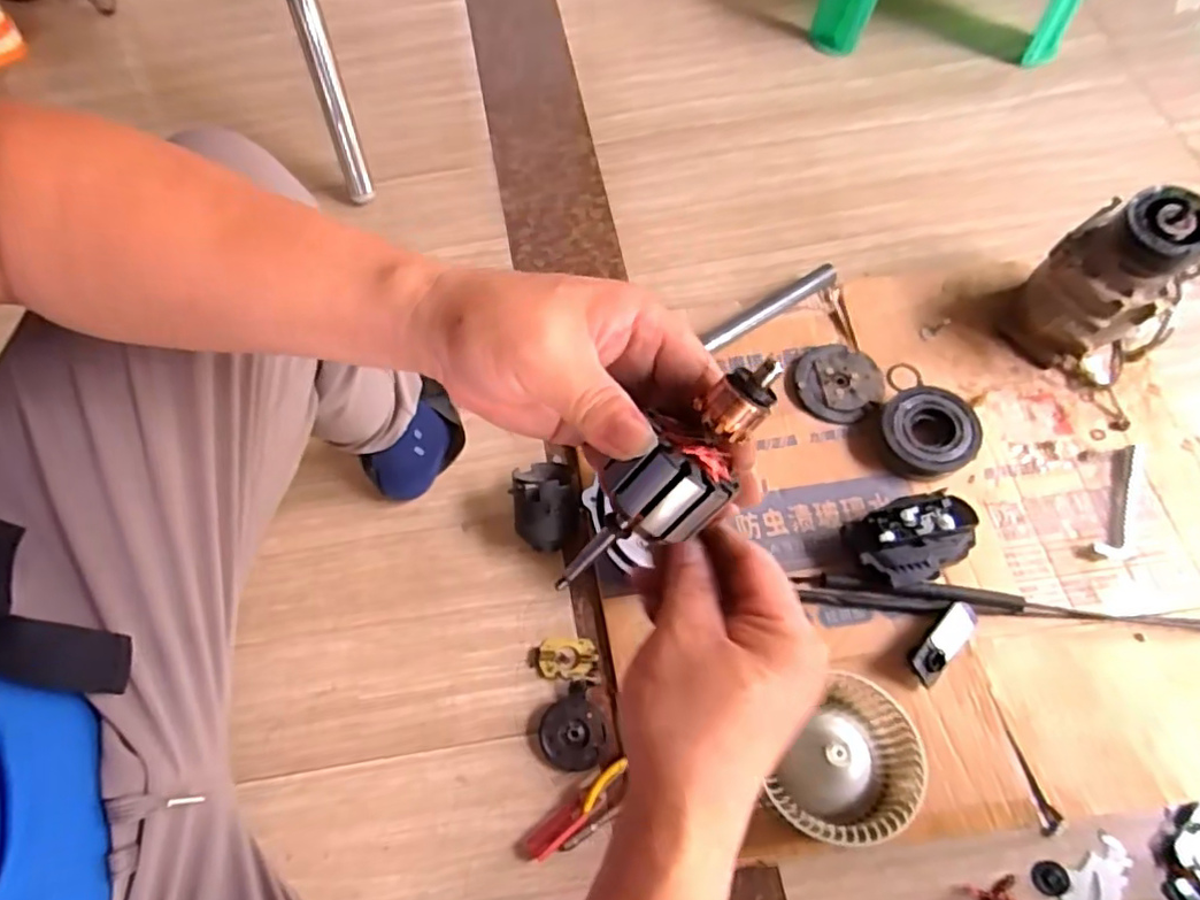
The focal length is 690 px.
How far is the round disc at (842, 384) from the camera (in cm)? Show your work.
Edges: (789, 383), (885, 383)
Real span ≈ 11.7 cm
Span in pixels = 885 - 789 = 96 px
Distance = focal length * real span / span in pixels = 690 * 11.7 / 96 = 84.1 cm
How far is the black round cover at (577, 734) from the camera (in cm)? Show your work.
Edges: (573, 683), (573, 774)
Real span ≈ 9.4 cm
Span in pixels = 774 - 683 = 91 px
Distance = focal length * real span / span in pixels = 690 * 9.4 / 91 = 71.3 cm
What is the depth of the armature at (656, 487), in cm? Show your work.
Edges: (778, 361), (558, 587)
Real span ≈ 12.7 cm
Span in pixels = sqrt((778 - 558)^2 + (587 - 361)^2) = 315 px
Distance = focal length * real span / span in pixels = 690 * 12.7 / 315 = 27.8 cm
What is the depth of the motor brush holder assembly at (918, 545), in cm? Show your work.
Edges: (857, 568), (976, 512)
Real span ≈ 14.0 cm
Span in pixels = sqrt((976 - 857)^2 + (568 - 512)^2) = 132 px
Distance = focal length * real span / span in pixels = 690 * 14.0 / 132 = 73.2 cm
